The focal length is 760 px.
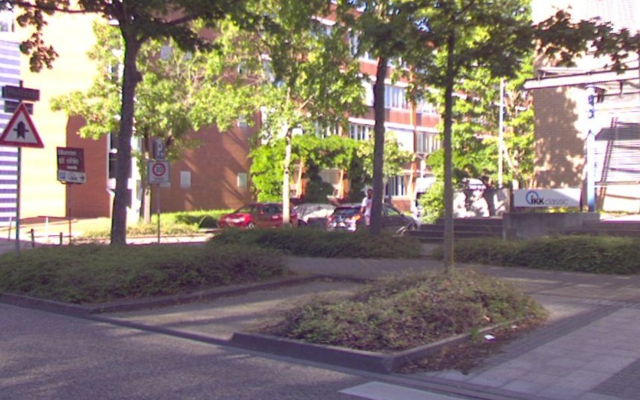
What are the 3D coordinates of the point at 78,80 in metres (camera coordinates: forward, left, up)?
(39.76, 12.63, 6.08)

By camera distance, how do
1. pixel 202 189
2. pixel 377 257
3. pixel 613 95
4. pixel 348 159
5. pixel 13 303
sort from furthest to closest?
pixel 348 159 → pixel 202 189 → pixel 613 95 → pixel 377 257 → pixel 13 303

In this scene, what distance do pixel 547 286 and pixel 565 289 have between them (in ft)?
1.33

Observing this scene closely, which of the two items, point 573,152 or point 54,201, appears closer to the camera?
point 573,152

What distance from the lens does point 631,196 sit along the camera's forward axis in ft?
76.2

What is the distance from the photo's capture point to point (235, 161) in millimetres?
47691

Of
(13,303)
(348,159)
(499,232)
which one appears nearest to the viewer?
(13,303)

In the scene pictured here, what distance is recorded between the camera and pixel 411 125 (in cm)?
6325

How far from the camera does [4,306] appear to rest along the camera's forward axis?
10924 mm

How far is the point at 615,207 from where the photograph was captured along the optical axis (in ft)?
77.2

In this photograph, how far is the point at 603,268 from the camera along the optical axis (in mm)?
12476

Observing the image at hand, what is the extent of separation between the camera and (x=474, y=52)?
29.9ft

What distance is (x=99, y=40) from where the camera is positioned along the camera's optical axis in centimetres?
3352

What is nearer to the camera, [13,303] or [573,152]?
[13,303]

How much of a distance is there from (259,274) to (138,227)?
2862 cm

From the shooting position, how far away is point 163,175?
2213cm

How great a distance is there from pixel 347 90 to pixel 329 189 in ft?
101

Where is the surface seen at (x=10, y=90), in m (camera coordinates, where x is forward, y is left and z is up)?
(34.96, 14.24, 4.89)

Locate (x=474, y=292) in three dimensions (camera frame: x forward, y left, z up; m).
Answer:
(8.39, -1.68, -0.97)

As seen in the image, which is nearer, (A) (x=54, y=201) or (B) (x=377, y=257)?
(B) (x=377, y=257)

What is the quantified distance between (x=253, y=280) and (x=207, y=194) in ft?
112

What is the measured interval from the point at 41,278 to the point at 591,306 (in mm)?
7415

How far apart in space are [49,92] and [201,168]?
995cm
